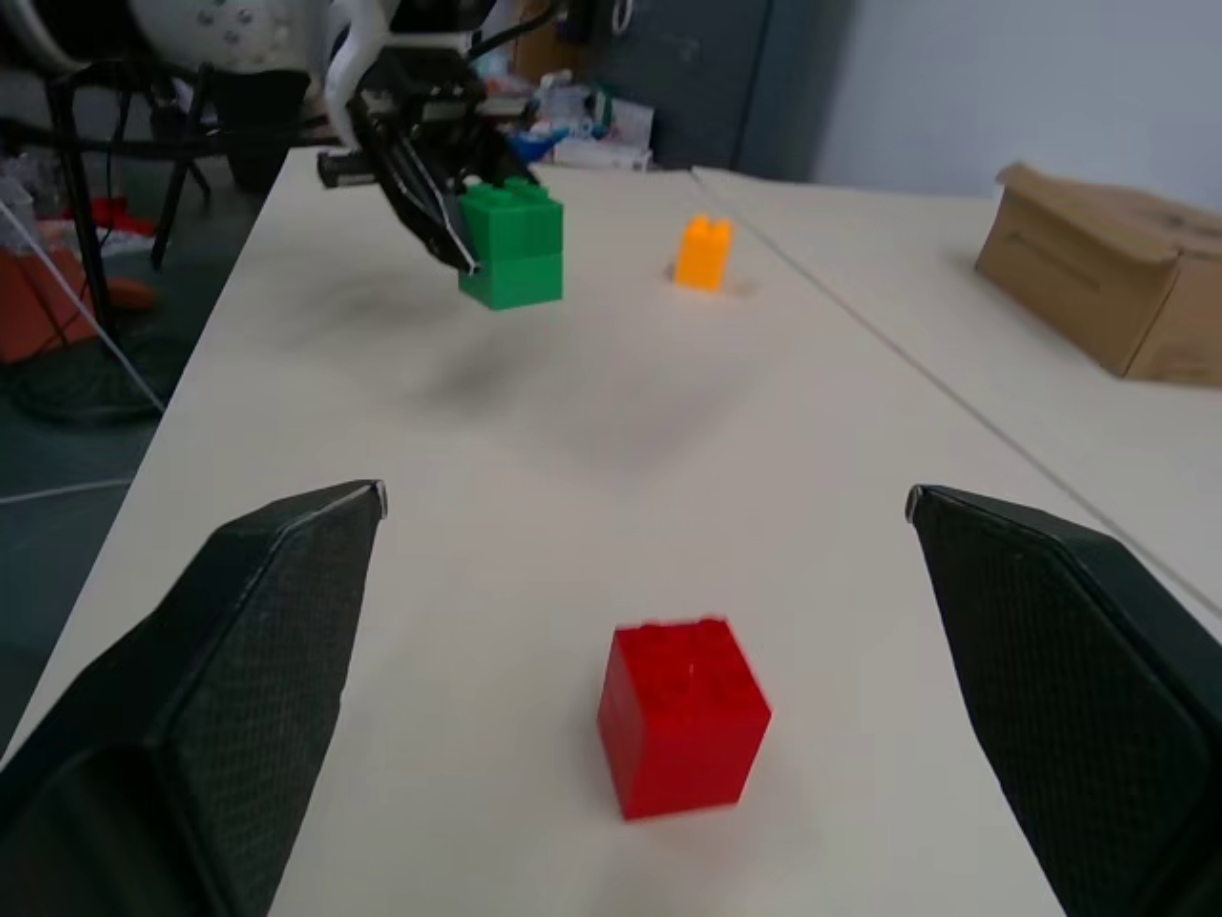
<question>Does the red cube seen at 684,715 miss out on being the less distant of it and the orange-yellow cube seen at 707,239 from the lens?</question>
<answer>no</answer>
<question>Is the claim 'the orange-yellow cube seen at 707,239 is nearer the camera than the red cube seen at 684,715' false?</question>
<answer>yes</answer>
